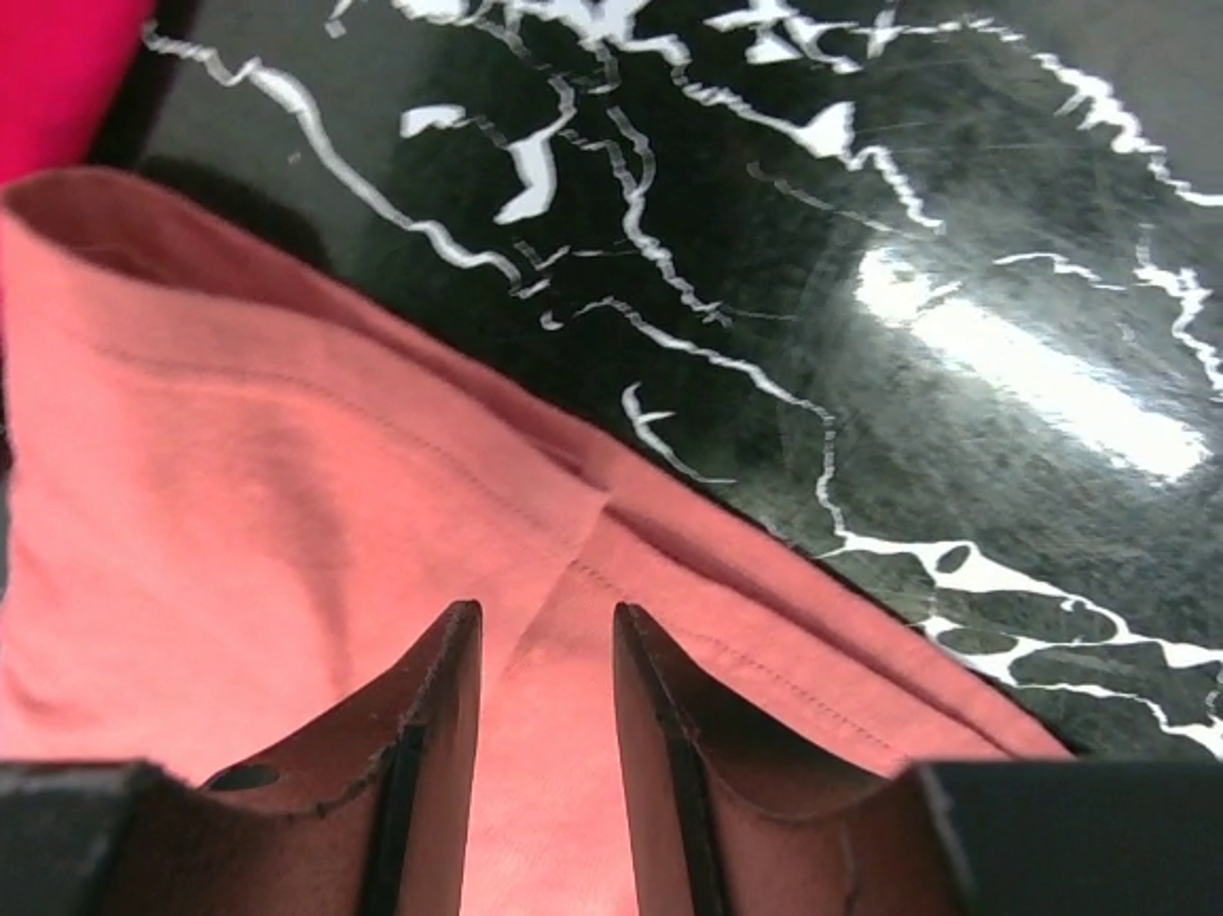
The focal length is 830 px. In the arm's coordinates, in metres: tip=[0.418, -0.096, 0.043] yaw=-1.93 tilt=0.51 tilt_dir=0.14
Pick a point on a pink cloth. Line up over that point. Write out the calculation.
Pink cloth: pixel (34, 72)
Where the gripper would land: (580, 555)
Error right in the image ≈ -0.093 m
Error up in the image ≈ 0.092 m
Image right, in the arm's axes = (cos(yaw), sin(yaw)) = (cos(-1.93), sin(-1.93)) = (-0.352, -0.936)
Image up, in the arm's axes = (-sin(yaw), cos(yaw)) = (0.936, -0.352)
Move = error right × image right + error up × image up = -0.093 × (-0.352, -0.936) + 0.092 × (0.936, -0.352) = (0.119, 0.055) m
New position = tip + move = (0.418, -0.096) + (0.119, 0.055) = (0.537, -0.041) m
Distance to move = √(0.119² + 0.055²) = 0.131 m
Already lined up (within 0.02 m)? 0.131 ≥ 0.02, so no
